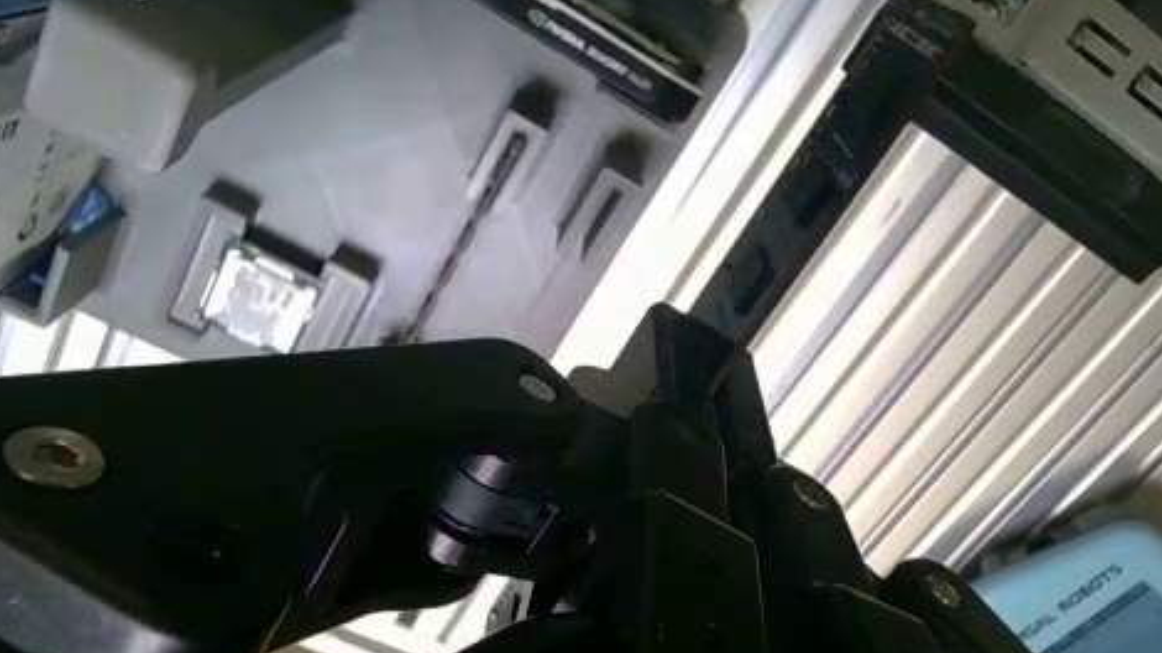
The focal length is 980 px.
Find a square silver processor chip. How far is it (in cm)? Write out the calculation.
Location: (263, 300)
Endpoints: (214, 276), (306, 325)
Apparent span = sqrt((306 - 214)**2 + (325 - 276)**2) = 104 px
Actual span ~ 3.6 cm
Depth = focal length * actual span / apparent span = 980 * 3.6 / 104 = 33.9 cm
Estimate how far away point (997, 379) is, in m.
0.397
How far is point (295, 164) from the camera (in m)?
0.340
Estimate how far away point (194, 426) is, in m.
0.081
